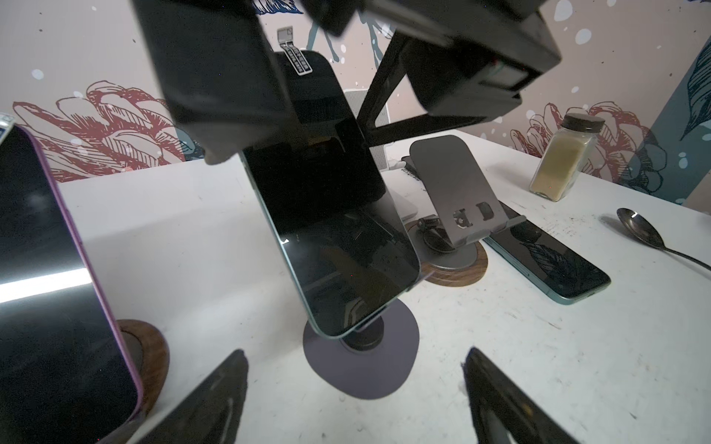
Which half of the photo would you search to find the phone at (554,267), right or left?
Right.
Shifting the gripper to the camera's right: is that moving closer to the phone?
Yes.
